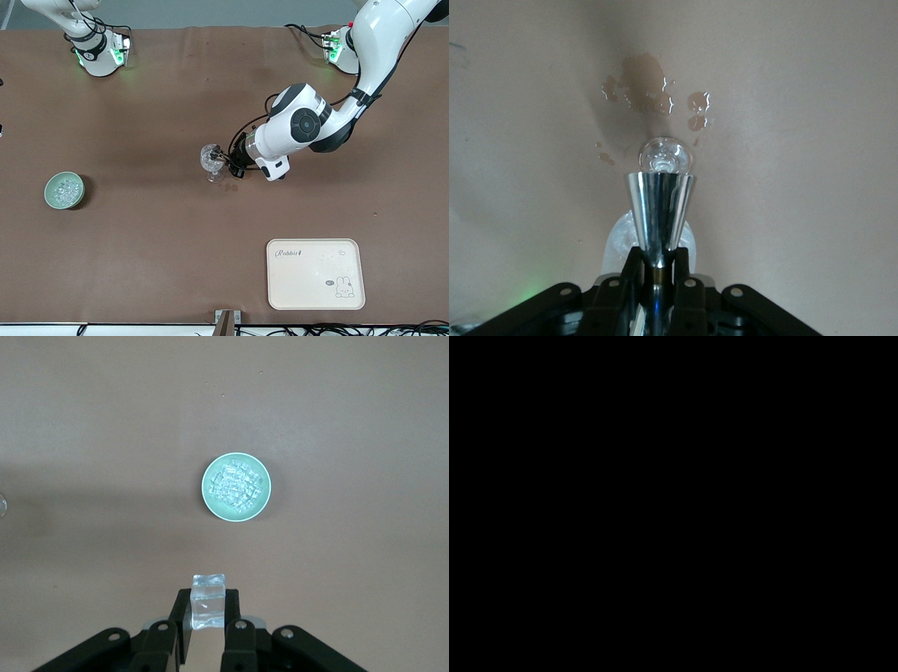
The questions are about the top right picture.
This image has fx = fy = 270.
What's the distance from my viewpoint to the spot at (703, 24)?
A. 40.3 cm
B. 63.7 cm
C. 25.5 cm
C.
What's the distance from my viewpoint to the shiny metal cone-shaped measuring cup @ (659, 207)?
A. 13.9 cm
B. 30.7 cm
C. 20.6 cm
D. 45.7 cm
A.
What's the distance from my viewpoint to the spot at (818, 313)?
A. 17.8 cm
B. 53.3 cm
C. 92.2 cm
D. 30.8 cm
B.
What's the distance from my viewpoint to the spot at (457, 247)?
A. 12.9 cm
B. 47.9 cm
C. 24.8 cm
D. 6.7 cm
B.
What's the distance from my viewpoint to the spot at (486, 53)?
A. 126.4 cm
B. 59.7 cm
C. 13.3 cm
D. 28.2 cm
D.
What's the distance from my viewpoint to the spot at (515, 234)?
A. 241.1 cm
B. 45.0 cm
C. 78.7 cm
D. 137.8 cm
B.
i need the depth for the spot at (812, 244)
A. 81.1 cm
B. 42.0 cm
B.
how far away is the spot at (628, 310) from the camera in this shot
A. 6.2 cm
B. 11.5 cm
B.
